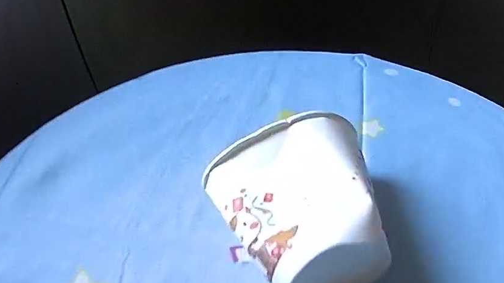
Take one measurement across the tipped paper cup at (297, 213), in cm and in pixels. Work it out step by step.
Actual size ≈ 6.3 cm
Endpoints: (239, 241), (369, 181)
Size in the image = √((369 − 239)² + (241 − 181)²) = 143 px
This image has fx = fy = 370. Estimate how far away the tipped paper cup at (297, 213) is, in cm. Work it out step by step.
Distance = focal length × actual size / size in the image = 370 × 6.3 / 143 = 16.3 cm
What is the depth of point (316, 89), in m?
0.27
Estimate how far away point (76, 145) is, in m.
0.24
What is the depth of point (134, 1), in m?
0.49
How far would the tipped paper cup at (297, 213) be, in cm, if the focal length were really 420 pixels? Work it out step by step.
Distance = focal length × actual size / size in the image = 420 × 6.3 / 143 = 18.5 cm
